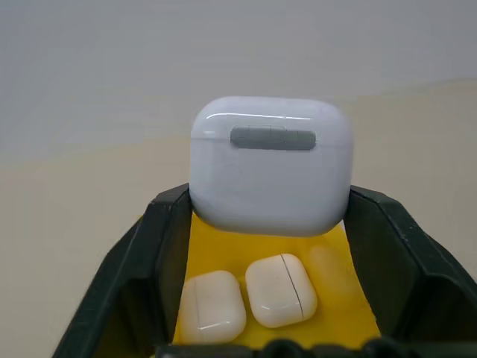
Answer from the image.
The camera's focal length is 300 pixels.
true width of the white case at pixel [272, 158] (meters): 0.047
